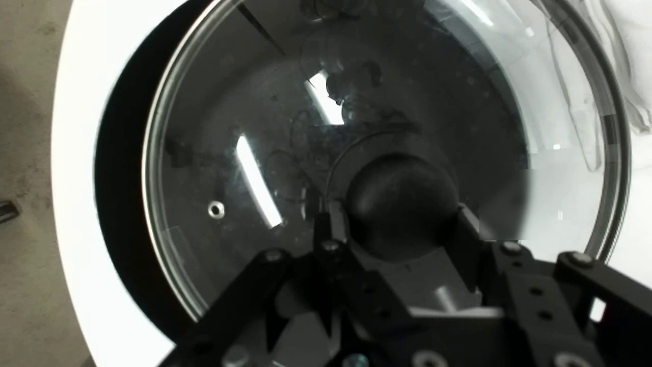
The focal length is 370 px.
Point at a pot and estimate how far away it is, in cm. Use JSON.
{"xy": [119, 168], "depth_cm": 21.8}
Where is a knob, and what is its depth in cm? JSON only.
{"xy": [402, 186], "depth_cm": 15.6}
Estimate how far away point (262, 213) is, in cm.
22.6
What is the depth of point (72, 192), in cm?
32.8
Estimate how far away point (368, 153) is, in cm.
16.9
